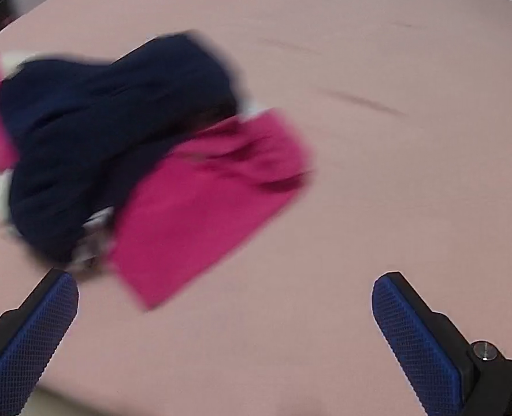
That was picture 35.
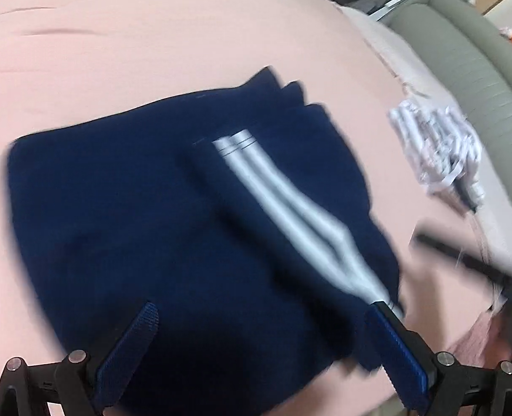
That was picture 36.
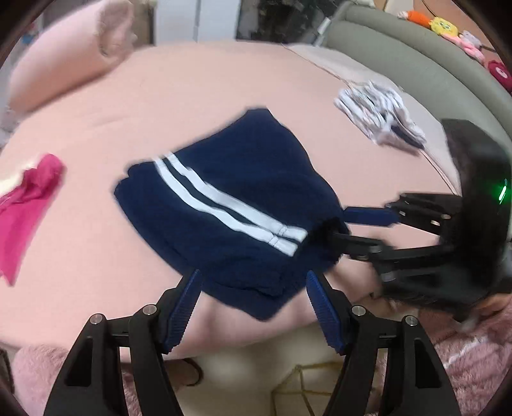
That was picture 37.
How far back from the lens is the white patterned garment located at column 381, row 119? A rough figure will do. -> 30 cm or so.
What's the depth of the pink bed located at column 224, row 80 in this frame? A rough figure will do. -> 39 cm.
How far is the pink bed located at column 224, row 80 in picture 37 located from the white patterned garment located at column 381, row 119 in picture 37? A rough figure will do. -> The distance is about 36 cm.
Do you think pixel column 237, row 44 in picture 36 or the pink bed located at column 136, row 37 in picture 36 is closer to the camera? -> The pink bed located at column 136, row 37 in picture 36, by the look of it.
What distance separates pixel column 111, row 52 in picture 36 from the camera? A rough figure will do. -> That's 20 cm.
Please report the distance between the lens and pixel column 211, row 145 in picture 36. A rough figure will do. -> Roughly 20 cm.
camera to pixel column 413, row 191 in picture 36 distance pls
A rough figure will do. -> Around 35 cm.
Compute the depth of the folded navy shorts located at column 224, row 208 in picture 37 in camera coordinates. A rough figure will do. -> 19 cm, roughly.
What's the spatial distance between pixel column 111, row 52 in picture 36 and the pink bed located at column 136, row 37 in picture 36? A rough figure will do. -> approx 4 cm
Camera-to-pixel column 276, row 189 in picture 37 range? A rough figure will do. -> Looks like 20 cm.
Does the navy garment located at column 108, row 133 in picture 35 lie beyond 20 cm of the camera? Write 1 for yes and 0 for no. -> 1
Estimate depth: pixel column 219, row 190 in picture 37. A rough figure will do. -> I'd say 20 cm.
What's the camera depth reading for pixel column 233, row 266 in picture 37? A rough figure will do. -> Approximately 16 cm.
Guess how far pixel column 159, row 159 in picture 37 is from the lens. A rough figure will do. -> It's roughly 22 cm from the lens.
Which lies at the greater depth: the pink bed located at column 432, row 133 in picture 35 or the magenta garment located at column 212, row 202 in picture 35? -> The pink bed, it's more distant.
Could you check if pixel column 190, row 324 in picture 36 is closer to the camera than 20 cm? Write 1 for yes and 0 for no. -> 1
